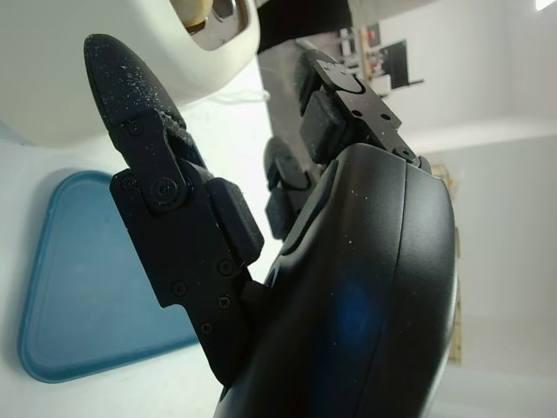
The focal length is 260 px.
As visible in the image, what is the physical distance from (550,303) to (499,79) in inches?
92.96

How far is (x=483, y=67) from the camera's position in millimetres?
2656

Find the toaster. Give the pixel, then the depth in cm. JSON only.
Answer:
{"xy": [52, 61], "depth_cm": 15.8}

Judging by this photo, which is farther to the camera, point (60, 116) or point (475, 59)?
point (475, 59)

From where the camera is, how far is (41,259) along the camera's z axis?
0.677 ft

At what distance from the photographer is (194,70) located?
0.15m

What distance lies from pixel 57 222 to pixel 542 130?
365.8 centimetres

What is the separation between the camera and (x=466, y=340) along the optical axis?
9.859 ft

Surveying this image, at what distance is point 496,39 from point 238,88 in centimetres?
334.4

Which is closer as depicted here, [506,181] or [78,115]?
[78,115]

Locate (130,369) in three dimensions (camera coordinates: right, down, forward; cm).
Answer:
(-13.4, 16.2, 25.3)

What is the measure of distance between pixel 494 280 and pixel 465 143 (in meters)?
1.53

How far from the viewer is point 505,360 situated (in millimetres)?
2796

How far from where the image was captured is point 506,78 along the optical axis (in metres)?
2.60

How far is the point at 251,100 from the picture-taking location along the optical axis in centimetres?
58.7

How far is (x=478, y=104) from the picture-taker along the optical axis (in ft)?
9.15

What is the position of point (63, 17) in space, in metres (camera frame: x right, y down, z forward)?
(-0.111, -0.101, 0.137)

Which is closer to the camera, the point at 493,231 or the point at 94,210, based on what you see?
the point at 94,210
